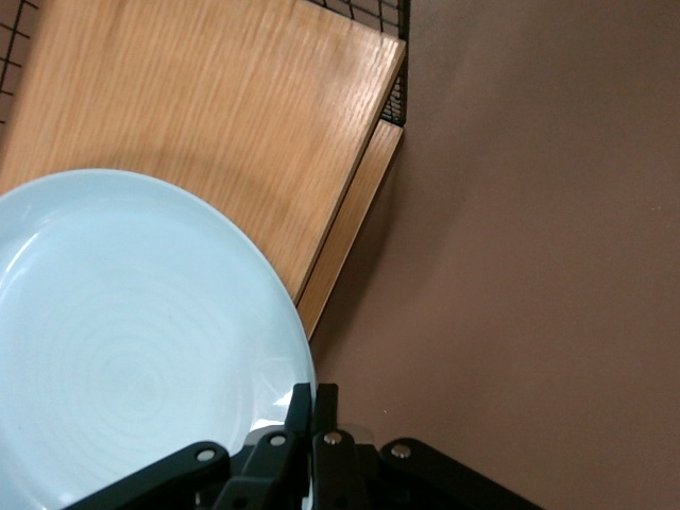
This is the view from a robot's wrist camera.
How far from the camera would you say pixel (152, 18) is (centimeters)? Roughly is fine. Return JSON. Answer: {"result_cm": 16}
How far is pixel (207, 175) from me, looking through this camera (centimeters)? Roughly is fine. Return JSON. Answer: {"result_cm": 17}
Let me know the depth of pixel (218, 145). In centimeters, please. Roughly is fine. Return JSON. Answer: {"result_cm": 16}
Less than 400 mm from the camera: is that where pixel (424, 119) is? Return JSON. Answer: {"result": true}
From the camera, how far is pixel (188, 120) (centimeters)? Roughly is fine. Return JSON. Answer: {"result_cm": 17}
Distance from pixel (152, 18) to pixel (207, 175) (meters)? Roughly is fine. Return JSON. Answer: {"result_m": 0.07}
